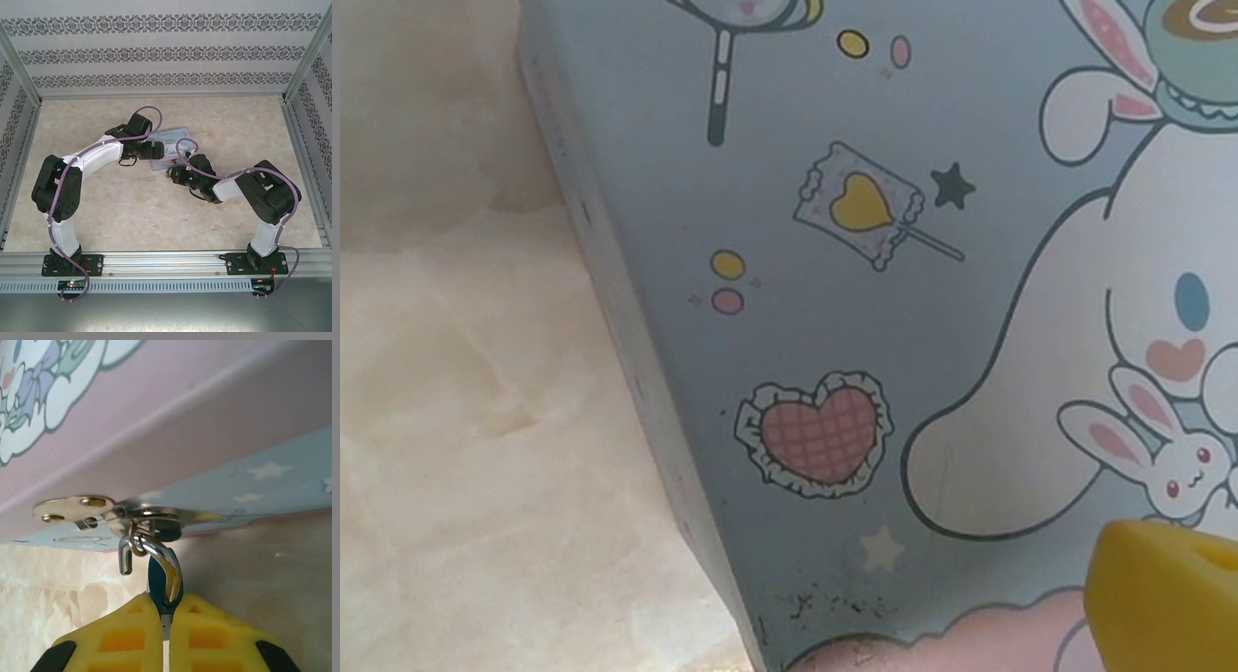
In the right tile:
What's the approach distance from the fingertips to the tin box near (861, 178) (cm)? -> Around 2.2 cm
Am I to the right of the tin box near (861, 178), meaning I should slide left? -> No
